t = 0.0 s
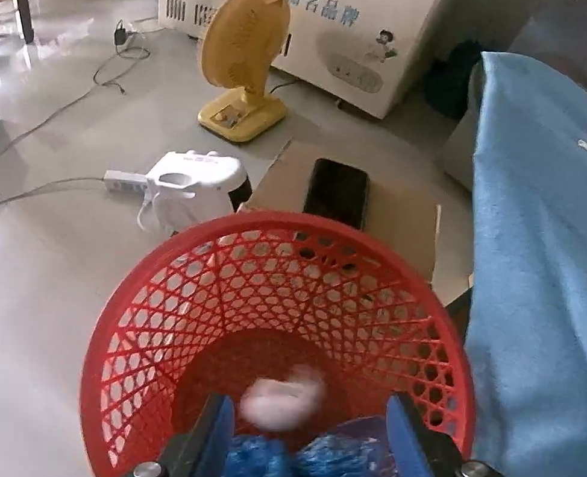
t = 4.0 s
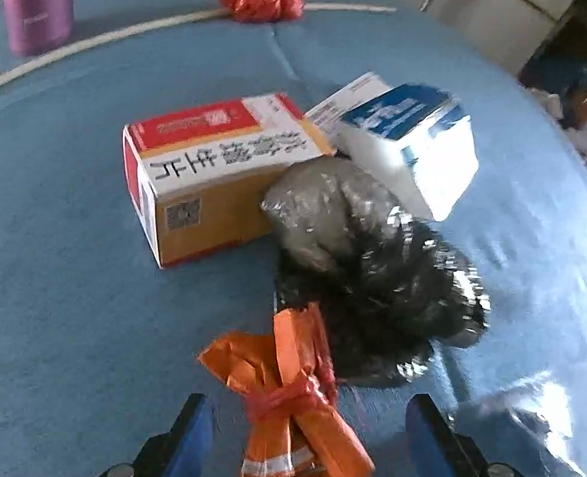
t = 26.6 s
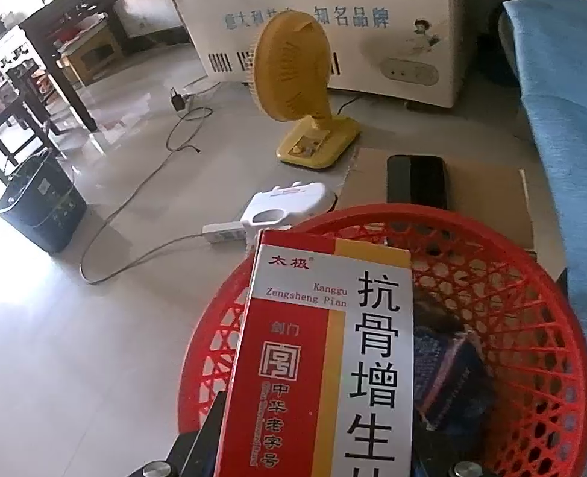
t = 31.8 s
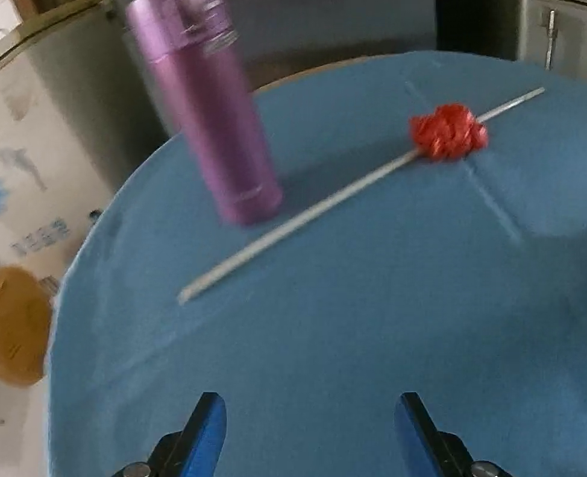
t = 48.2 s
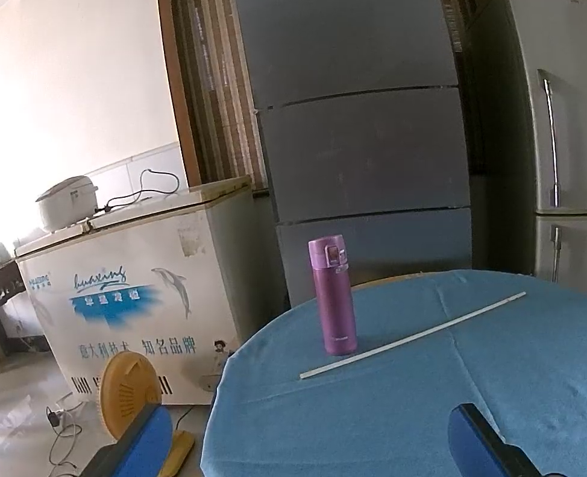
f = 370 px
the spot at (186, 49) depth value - 168.1 cm
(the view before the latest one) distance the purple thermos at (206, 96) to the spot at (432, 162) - 22.4 cm
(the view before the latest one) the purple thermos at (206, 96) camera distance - 24.5 cm
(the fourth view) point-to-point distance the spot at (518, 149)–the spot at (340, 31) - 41.3 cm
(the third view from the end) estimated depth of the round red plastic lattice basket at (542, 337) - 18.2 cm
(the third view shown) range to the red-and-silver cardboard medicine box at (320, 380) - 8.3 cm
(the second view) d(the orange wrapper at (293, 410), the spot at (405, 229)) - 8.5 cm
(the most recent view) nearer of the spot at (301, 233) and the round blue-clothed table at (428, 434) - the round blue-clothed table at (428, 434)
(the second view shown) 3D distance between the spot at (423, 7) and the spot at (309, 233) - 84.3 cm
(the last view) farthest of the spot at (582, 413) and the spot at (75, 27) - the spot at (75, 27)
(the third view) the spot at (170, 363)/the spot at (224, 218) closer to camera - the spot at (170, 363)
